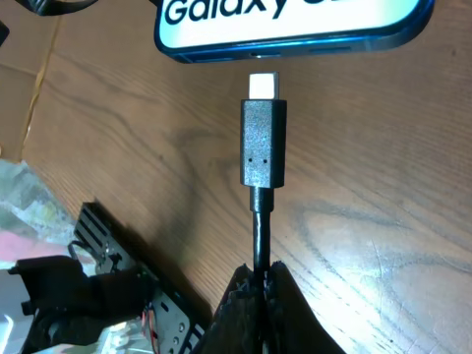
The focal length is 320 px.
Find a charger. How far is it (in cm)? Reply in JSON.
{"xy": [265, 147], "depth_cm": 8.9}
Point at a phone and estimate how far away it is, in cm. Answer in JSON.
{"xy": [295, 23], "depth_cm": 7.8}
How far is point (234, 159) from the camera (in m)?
0.38
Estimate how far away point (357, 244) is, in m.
0.29
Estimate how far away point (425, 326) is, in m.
0.25
